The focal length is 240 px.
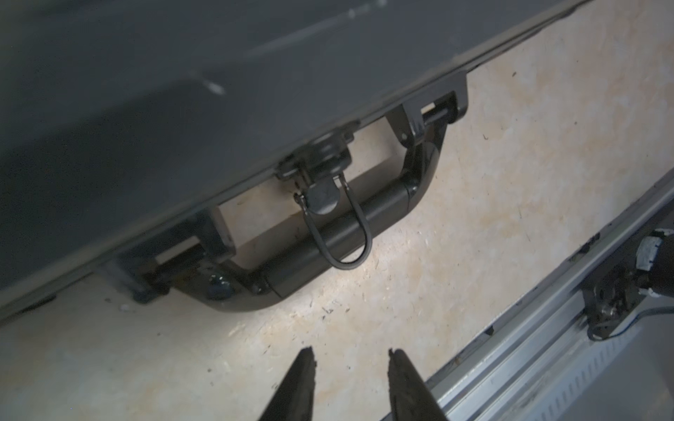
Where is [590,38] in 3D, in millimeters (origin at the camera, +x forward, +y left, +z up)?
(205, -222, 141)

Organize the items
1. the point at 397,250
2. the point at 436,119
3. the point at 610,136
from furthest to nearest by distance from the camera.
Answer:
the point at 610,136 > the point at 397,250 > the point at 436,119

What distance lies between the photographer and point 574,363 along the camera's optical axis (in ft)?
0.76

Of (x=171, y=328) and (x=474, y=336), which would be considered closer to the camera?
(x=171, y=328)

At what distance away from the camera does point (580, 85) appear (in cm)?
20.8

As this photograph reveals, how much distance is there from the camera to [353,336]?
156 millimetres

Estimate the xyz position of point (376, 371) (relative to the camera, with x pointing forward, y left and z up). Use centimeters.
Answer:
(16.5, -2.8, -10.7)

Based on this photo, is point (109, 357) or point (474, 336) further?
point (474, 336)

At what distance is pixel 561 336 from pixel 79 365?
366 millimetres

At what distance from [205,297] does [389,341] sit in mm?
126

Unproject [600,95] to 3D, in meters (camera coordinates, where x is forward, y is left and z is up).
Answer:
(0.218, -0.247, 0.101)

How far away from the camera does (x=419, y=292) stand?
0.17 metres

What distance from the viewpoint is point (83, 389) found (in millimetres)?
112

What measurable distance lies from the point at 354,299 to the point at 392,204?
65mm

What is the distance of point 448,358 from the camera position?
18.7cm

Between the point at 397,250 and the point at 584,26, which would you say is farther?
the point at 584,26

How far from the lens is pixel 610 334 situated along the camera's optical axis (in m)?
0.24

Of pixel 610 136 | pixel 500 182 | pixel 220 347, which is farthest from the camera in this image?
pixel 610 136

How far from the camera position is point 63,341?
0.354ft

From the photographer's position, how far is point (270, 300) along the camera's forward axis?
11.8 cm

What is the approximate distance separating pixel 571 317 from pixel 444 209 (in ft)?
0.65

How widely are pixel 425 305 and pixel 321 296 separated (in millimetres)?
82
